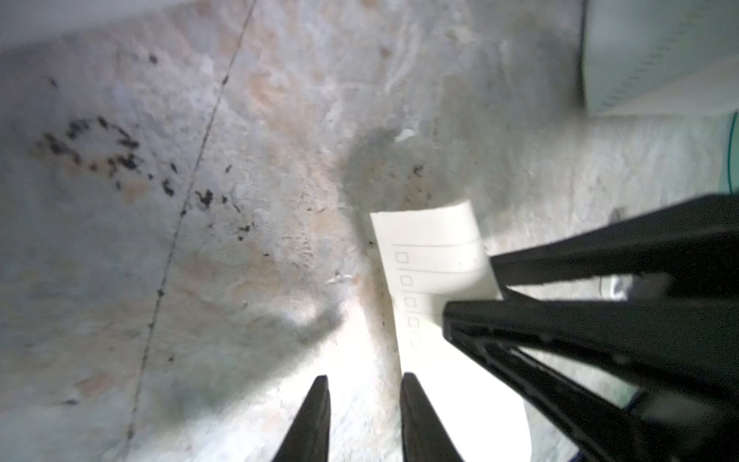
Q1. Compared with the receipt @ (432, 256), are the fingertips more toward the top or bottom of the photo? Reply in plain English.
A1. The fingertips are closer to the bottom edge than the receipt @ (432, 256).

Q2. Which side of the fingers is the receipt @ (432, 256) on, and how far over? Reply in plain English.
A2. To be in line with the receipt @ (432, 256), the fingertips should slide 1.0 inches to the right.

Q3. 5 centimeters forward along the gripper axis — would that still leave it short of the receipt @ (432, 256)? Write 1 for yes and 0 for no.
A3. 0

